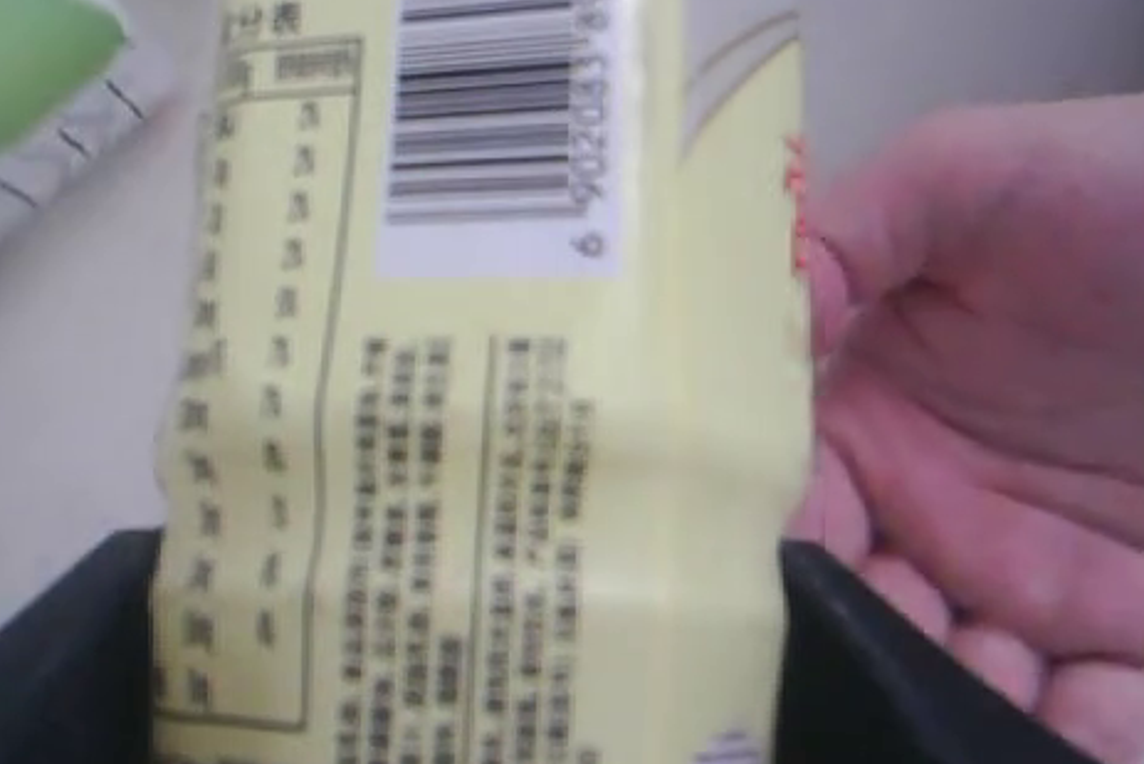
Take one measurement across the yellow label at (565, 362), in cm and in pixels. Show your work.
Real span ≈ 5.0 cm
Edges: (190, 338), (811, 378)
Apparent span = sqrt((811 - 190)^2 + (378 - 338)^2) = 622 px
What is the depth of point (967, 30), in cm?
28.8
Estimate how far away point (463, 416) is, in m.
0.087
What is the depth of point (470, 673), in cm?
8.6
